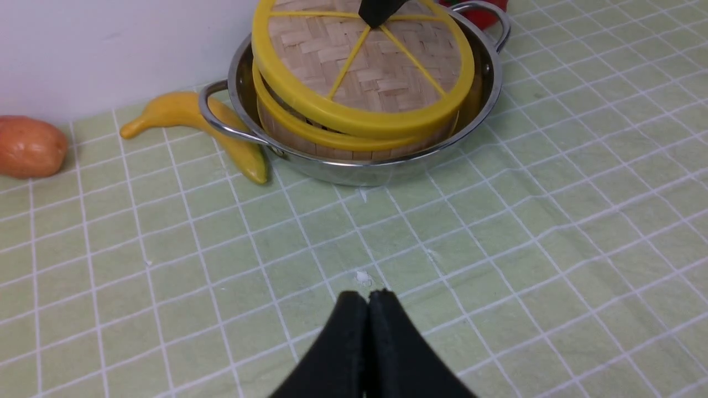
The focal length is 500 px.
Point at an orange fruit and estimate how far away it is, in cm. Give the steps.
Pixel: (30, 147)
Edges: (34, 119), (34, 177)
Size in the image = 177 - 119 = 58 px
Actual size: about 5.9 cm
Distance = focal length * actual size / size in the image = 500 * 5.9 / 58 = 50.9 cm
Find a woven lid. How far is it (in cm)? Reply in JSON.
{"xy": [381, 82], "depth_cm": 45.6}
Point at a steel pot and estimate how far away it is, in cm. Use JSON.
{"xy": [487, 93], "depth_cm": 49.0}
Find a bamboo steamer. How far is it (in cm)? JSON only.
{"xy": [310, 140], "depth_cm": 45.3}
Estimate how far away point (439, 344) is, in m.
0.403
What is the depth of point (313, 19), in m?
0.481
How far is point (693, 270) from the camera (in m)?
0.443
